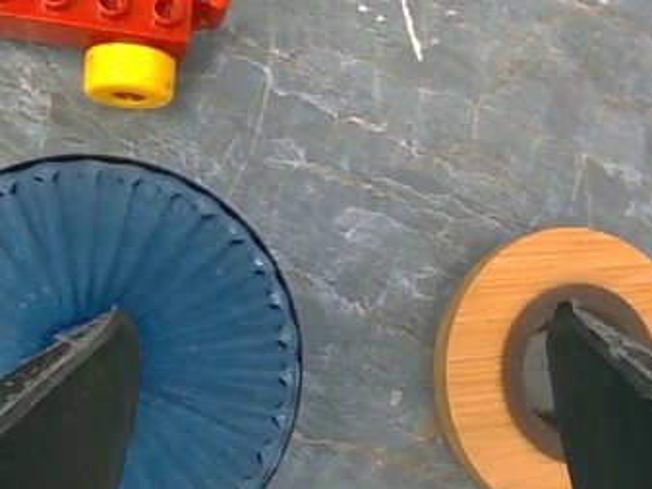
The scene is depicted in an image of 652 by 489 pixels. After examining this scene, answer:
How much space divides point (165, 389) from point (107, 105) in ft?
0.382

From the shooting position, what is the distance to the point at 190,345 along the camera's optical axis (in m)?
0.196

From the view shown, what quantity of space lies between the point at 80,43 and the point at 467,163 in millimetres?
140

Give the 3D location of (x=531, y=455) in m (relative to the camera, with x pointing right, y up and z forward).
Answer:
(0.067, -0.069, 0.271)

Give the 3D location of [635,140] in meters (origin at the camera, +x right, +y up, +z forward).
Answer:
(0.123, 0.042, 0.328)

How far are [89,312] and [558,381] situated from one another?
0.339 feet

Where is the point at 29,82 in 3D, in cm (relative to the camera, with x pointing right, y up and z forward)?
(-9.3, 5.1, 26.6)

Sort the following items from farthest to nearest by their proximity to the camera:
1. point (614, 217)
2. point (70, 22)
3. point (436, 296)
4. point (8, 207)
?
point (614, 217) → point (436, 296) → point (70, 22) → point (8, 207)

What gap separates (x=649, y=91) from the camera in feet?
1.092

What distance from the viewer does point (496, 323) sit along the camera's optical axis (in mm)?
274

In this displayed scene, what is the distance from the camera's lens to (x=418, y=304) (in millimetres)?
293

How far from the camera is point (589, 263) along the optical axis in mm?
286

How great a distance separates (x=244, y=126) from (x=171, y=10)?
48mm

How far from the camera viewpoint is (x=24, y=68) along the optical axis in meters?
0.266

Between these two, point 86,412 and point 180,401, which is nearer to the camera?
point 86,412

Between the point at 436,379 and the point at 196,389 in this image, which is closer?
the point at 196,389

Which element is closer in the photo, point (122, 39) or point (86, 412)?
point (86, 412)

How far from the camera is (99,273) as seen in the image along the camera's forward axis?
7.46 inches

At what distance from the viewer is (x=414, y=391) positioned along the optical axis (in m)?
0.289

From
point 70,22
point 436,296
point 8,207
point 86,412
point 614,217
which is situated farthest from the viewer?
point 614,217

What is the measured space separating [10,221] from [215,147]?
108 mm

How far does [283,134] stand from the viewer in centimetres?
28.7

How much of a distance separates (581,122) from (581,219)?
0.125 ft
